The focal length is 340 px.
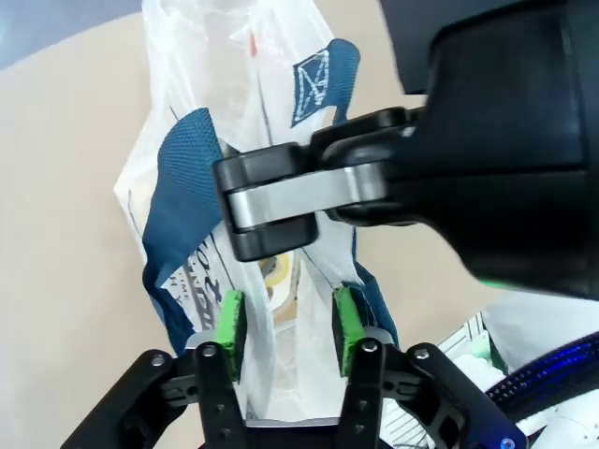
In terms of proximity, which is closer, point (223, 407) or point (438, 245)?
point (223, 407)

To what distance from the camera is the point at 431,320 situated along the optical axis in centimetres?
47.9

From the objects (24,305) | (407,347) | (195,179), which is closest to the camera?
(195,179)

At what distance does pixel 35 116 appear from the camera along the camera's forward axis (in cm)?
30.4

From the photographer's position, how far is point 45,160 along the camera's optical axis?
1.025 feet

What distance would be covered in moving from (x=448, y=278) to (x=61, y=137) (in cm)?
56.8

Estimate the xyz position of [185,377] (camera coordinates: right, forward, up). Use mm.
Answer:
(-36, 96, -47)

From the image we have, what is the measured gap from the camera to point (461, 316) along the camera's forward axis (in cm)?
50.1

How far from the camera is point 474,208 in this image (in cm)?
6.3

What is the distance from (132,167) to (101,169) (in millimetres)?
39

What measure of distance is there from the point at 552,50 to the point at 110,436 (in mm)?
127

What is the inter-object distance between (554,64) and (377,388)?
0.088 meters

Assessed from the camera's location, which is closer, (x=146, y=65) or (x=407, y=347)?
(x=146, y=65)

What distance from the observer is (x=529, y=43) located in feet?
0.146

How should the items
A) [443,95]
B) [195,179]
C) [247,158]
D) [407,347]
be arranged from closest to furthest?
[443,95] → [247,158] → [195,179] → [407,347]

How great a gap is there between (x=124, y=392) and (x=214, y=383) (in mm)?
28

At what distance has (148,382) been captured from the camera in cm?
8.7

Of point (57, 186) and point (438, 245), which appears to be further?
point (438, 245)

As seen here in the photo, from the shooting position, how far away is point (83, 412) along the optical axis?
32.2 centimetres

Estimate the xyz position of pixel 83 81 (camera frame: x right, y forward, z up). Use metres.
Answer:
(-0.259, 0.324, 0.177)

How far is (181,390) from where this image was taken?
0.314ft

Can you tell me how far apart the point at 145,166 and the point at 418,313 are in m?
0.417

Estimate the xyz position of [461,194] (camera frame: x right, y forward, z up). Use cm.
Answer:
(3.4, 6.5, 0.7)
